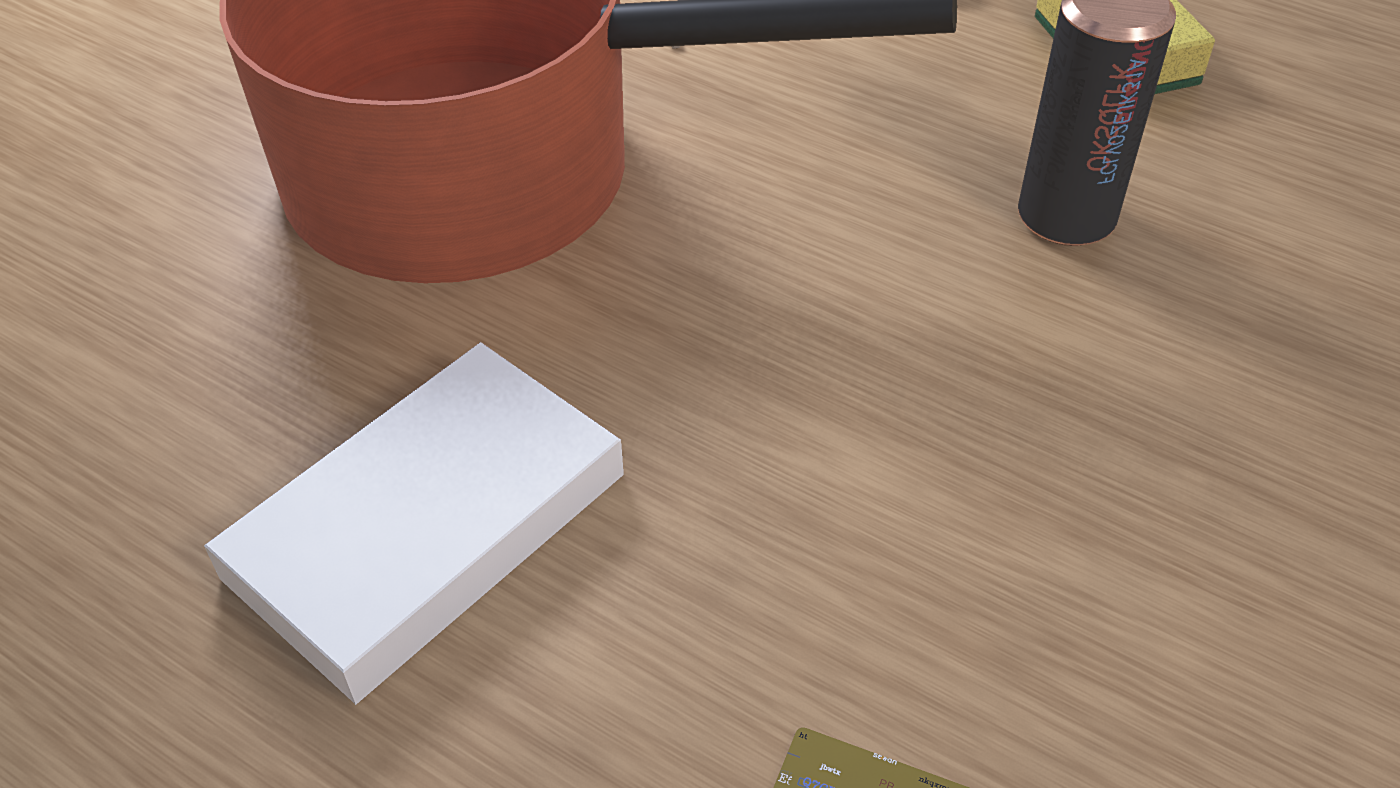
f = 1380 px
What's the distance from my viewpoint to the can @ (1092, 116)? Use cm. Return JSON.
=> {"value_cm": 66.9}
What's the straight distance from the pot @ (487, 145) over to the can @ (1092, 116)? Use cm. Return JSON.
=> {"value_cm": 29.1}
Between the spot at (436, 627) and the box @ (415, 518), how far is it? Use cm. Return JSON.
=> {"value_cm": 4.7}
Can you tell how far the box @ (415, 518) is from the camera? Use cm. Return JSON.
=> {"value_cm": 58.6}
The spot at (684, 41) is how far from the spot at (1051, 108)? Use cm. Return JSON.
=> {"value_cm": 18.4}
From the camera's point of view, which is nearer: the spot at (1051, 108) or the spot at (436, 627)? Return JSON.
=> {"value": "spot at (436, 627)"}
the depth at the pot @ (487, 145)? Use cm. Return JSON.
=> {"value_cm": 66.0}
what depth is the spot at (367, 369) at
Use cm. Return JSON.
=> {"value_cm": 67.9}
